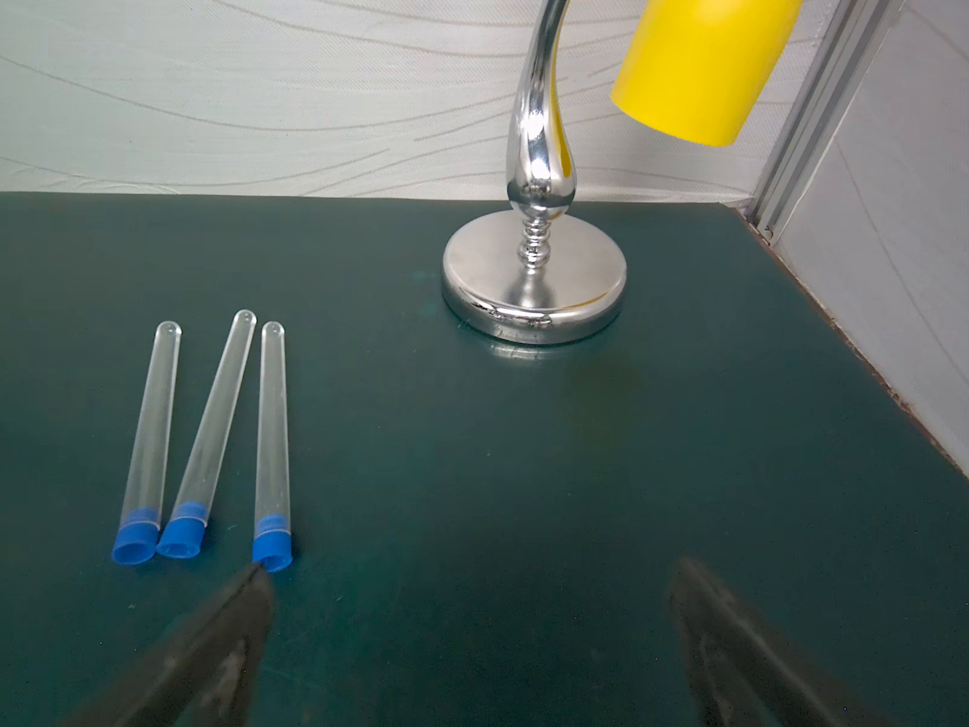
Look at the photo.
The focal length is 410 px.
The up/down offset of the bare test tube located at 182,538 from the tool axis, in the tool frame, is 6.7cm down.
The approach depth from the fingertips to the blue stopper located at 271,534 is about 7.1cm.
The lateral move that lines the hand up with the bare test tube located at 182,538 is 13.3cm to the left.
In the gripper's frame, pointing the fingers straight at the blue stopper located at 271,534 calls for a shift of 9.4cm to the left and 6.7cm down.
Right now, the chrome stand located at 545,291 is 23.1cm from the gripper tips.
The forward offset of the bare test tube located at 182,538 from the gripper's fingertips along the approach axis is 6.9cm.
